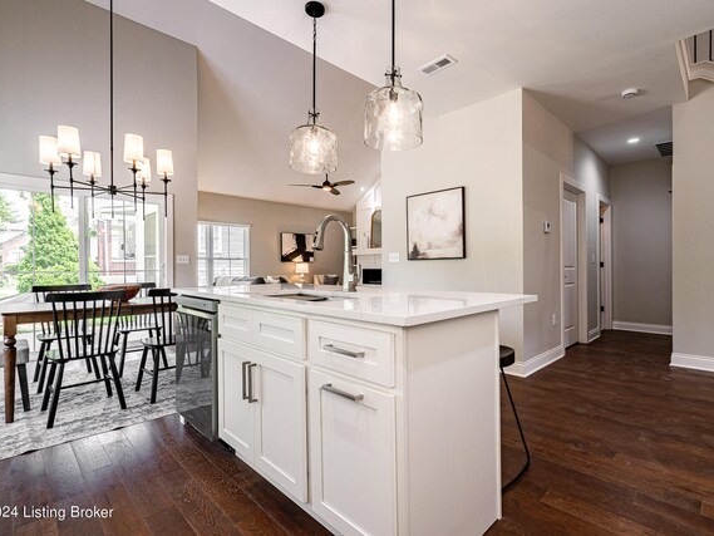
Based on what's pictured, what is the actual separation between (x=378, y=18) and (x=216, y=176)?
5961 mm

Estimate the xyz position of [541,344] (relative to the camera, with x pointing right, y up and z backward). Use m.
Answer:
(1.88, -0.78, -3.54)

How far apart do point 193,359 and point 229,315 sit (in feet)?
1.84

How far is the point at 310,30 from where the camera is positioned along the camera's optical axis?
8.43ft

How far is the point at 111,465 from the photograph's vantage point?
2.00 m

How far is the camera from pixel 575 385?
2.96 m

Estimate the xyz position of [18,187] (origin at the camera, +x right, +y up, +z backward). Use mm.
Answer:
(-3778, 898, -4199)

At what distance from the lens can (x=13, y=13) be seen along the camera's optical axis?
13.6 feet

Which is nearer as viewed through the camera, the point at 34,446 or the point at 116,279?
the point at 34,446

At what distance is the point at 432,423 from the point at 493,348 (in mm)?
465

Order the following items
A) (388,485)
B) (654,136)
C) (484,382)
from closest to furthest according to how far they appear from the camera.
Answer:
(388,485)
(484,382)
(654,136)

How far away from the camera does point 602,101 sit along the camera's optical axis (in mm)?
3452

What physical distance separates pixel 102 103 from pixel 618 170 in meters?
7.48

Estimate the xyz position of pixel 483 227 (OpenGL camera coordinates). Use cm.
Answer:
(126, 40, -349)

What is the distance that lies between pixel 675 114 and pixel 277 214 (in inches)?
307

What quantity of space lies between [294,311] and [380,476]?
672 mm

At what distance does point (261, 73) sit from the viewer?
19.2 ft

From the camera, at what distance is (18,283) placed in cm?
425

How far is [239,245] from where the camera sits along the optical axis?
882 cm

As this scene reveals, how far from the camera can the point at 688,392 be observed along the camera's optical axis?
278cm

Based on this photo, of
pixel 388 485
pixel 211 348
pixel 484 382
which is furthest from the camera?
pixel 211 348

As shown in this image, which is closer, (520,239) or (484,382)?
(484,382)

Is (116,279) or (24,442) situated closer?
(24,442)
